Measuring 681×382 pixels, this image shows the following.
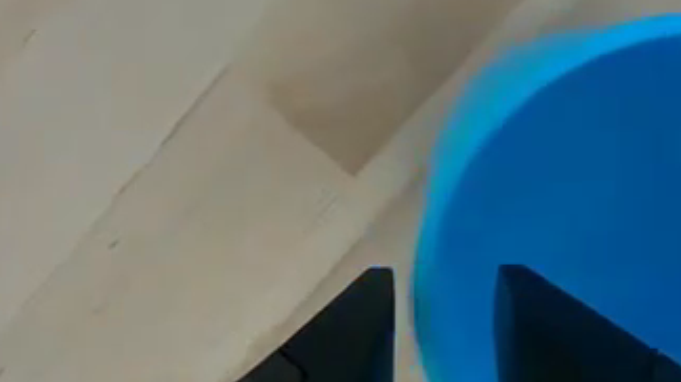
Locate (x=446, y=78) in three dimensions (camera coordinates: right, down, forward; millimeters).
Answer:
(30, -31, 189)

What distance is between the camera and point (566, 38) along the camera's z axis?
7.15 inches

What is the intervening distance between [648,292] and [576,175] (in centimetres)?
3.7

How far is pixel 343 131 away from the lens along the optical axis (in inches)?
7.73

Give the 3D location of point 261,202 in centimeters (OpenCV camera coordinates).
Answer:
(-2.3, 0.3, 20.5)

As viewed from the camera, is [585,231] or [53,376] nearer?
[585,231]

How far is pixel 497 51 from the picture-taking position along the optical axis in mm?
185

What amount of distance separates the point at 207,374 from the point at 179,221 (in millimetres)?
51

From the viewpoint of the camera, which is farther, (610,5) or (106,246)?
(106,246)

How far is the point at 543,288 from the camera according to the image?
0.309 feet

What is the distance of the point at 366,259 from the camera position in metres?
0.204

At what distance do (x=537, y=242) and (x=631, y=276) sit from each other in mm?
27

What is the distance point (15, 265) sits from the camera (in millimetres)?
221

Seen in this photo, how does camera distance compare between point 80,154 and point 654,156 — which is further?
point 80,154

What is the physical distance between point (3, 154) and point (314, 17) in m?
0.104

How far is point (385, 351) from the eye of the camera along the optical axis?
0.080 meters

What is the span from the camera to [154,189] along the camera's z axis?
0.684ft

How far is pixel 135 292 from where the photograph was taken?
217mm

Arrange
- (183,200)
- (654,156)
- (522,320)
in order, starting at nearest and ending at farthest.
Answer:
(522,320) → (654,156) → (183,200)

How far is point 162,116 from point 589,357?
0.158m

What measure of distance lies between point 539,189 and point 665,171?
0.032 meters

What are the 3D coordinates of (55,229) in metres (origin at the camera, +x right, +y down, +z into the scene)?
(-0.087, 0.012, 0.216)

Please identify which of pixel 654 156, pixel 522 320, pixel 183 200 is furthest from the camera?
pixel 183 200
